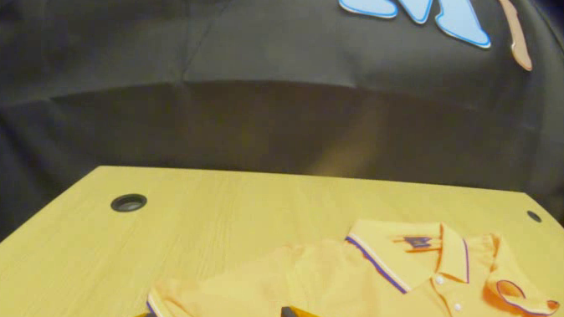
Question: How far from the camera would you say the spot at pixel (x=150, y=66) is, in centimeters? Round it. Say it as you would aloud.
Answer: forty-three centimetres

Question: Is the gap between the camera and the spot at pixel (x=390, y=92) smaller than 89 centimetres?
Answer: yes

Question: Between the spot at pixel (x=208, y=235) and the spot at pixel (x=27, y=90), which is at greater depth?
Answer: the spot at pixel (x=27, y=90)

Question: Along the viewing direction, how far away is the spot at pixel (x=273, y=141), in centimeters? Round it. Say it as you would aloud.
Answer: forty-nine centimetres

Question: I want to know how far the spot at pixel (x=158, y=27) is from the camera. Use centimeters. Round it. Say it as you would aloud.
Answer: forty-one centimetres

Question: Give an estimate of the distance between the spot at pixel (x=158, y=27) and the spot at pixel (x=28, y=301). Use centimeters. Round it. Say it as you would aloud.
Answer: fifty-two centimetres

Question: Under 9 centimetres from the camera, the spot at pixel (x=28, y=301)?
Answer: no

